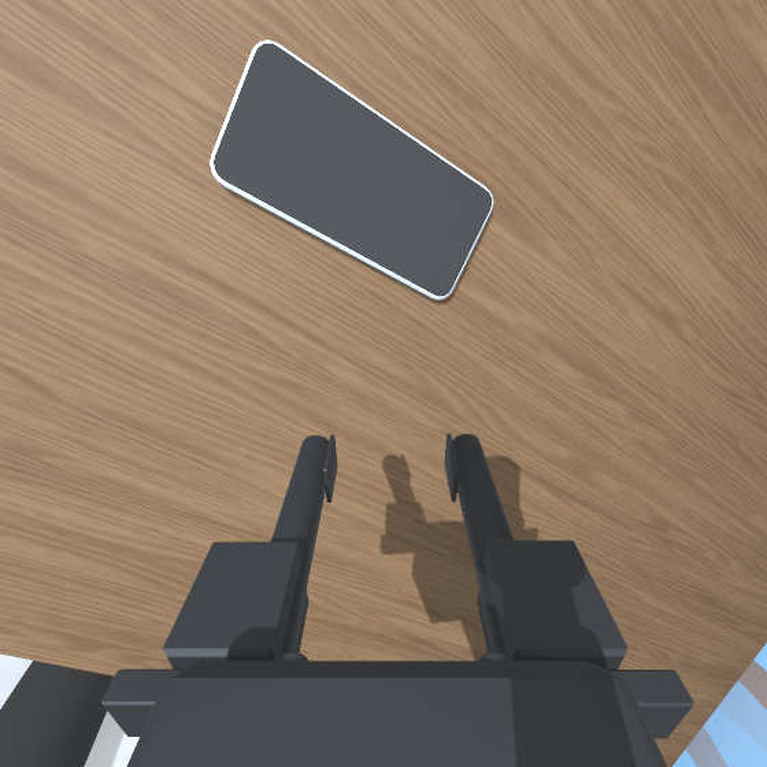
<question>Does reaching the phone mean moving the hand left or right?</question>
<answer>Left.</answer>
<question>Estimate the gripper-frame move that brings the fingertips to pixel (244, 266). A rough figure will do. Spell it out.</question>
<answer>Left eighty-three millimetres, up forty-seven millimetres and forward one hundred six millimetres.</answer>
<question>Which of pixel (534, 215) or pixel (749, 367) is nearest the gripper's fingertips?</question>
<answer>Pixel (534, 215).</answer>
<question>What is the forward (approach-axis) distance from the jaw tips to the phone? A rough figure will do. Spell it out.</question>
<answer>One hundred twenty-four millimetres.</answer>
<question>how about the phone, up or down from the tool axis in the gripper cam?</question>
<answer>Up.</answer>
